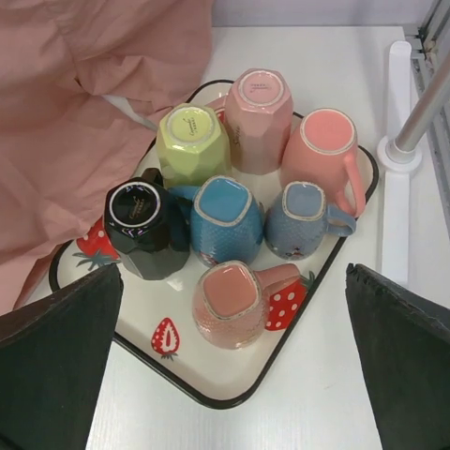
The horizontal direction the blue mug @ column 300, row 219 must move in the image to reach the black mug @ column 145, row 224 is left.
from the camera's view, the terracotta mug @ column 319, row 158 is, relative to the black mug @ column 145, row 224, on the right.
